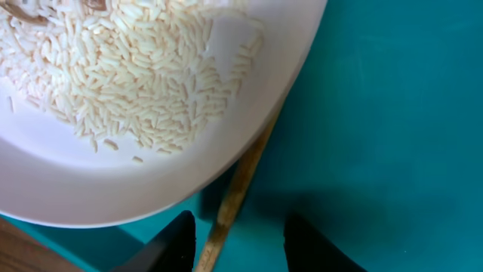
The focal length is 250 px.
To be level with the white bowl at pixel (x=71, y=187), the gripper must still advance 0.8 centimetres.
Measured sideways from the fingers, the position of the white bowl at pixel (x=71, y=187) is 6.7 centimetres left.
